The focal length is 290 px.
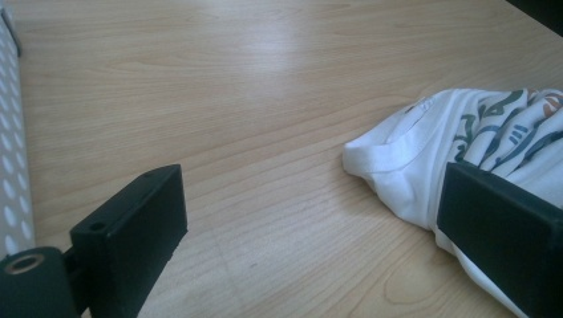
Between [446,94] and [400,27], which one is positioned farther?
[400,27]

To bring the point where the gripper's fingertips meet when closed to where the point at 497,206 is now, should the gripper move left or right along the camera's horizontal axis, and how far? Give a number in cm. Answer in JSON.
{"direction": "right", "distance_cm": 4.6}

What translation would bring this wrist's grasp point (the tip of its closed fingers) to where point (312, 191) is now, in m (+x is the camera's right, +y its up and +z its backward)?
(0.011, -0.014, -0.081)

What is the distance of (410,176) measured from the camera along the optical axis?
0.186 metres

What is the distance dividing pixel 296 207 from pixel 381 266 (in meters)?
0.063

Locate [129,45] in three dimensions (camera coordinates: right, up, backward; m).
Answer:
(-0.129, 0.096, -0.242)

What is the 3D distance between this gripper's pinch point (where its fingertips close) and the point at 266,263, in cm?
7.3

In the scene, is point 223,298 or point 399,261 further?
point 399,261

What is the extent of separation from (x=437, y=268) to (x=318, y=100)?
0.153 meters

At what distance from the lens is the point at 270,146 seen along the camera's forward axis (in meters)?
0.209

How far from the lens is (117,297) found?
62 millimetres

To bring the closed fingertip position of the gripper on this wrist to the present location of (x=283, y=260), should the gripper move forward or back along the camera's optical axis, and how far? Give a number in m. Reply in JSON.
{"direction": "forward", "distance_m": 0.052}

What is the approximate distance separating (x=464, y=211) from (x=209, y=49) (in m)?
0.239

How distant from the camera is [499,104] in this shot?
17.6cm

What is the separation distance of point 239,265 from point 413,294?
0.103 metres

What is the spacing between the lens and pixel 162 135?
7.76 inches

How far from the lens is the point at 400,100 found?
0.882 ft

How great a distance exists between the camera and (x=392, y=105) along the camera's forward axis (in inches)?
10.33

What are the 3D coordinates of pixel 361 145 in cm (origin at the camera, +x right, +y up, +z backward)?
(6.0, 1.1, -21.6)

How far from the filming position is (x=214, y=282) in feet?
0.498

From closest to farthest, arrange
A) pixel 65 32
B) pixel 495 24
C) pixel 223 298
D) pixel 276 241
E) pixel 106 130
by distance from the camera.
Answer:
1. pixel 223 298
2. pixel 276 241
3. pixel 106 130
4. pixel 65 32
5. pixel 495 24

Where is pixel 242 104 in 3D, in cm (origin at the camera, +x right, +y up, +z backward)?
(-3.1, 4.4, -22.8)

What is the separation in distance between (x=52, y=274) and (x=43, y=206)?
13.6 centimetres

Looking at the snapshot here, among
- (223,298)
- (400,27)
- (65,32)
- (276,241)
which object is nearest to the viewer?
(223,298)

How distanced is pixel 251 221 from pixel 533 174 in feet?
0.519

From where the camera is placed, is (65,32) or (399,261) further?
(65,32)

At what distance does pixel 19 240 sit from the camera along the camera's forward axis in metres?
0.125
